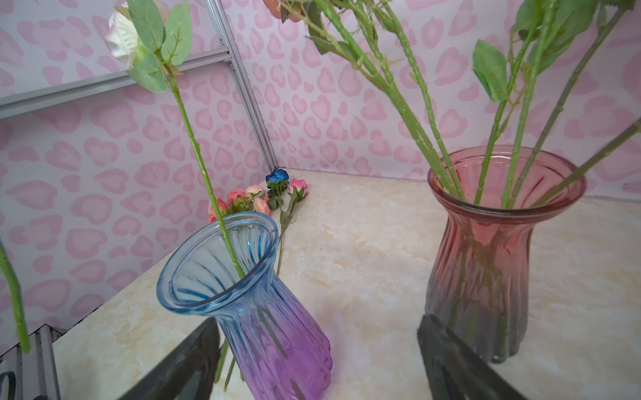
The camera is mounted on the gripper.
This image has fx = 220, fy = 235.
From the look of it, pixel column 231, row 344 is 21 cm from the camera.
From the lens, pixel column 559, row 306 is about 29 cm away.
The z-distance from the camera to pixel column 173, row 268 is 19 cm.
